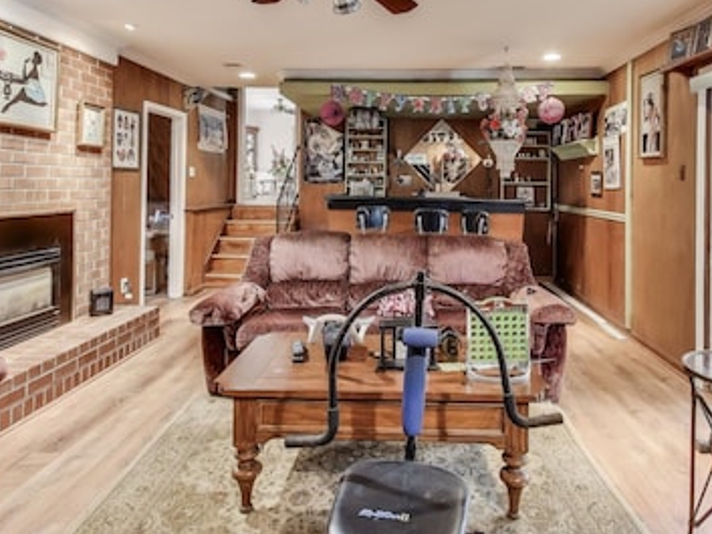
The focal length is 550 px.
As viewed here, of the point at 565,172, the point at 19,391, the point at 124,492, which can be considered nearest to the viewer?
the point at 124,492

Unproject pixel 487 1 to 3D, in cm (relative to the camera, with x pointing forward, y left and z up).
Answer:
(337, -85, 172)

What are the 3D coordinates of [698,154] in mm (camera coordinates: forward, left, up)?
(3456, -2230, 742)

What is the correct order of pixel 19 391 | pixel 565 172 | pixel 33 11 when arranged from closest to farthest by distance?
pixel 19 391
pixel 33 11
pixel 565 172

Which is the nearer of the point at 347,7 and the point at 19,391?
the point at 347,7

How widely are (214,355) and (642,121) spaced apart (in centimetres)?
372

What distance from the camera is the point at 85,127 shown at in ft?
13.7

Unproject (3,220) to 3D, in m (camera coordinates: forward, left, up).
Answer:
(3.40, 2.17, 0.30)

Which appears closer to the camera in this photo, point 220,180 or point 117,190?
point 117,190

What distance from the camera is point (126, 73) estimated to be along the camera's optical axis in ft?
15.9

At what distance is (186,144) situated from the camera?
6.22 metres

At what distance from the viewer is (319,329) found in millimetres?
2636

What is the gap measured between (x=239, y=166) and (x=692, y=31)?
19.6ft

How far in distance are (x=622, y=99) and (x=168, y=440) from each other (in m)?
4.56

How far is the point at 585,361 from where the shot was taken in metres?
3.99

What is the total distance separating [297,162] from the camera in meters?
6.99

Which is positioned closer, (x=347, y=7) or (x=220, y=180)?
(x=347, y=7)

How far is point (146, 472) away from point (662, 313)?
3.60 meters

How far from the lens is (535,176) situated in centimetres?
714

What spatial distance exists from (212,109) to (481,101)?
12.1 ft

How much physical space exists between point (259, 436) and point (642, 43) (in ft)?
13.8

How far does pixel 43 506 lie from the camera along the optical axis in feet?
7.26

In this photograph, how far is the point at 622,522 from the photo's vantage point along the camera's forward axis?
6.84 feet
